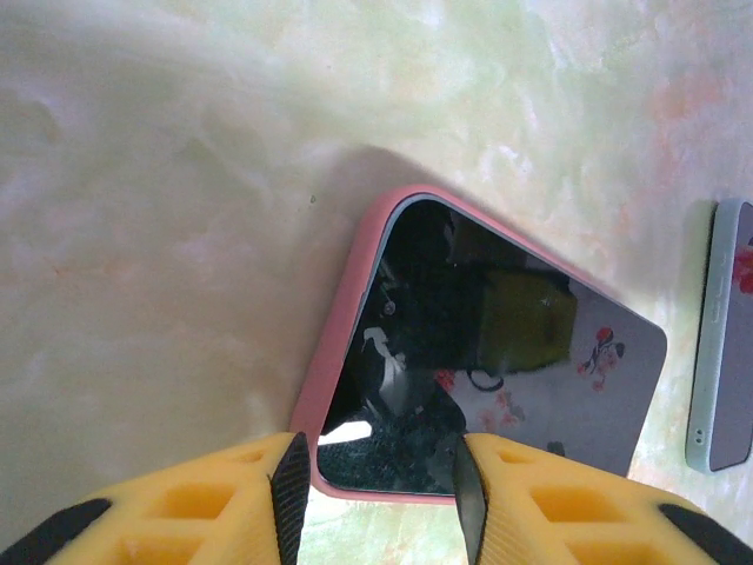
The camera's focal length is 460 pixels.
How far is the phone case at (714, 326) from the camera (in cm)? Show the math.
Physical span: about 14.4 cm
Edge pixels: (703, 472), (725, 201)
Apparent span = sqrt((725 - 703)^2 + (472 - 201)^2) = 272 px
Distance from the camera = focal length * physical span / apparent span = 460 * 14.4 / 272 = 24.4 cm
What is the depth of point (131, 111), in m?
0.084
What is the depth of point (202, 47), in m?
0.091
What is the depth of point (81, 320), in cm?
8.1
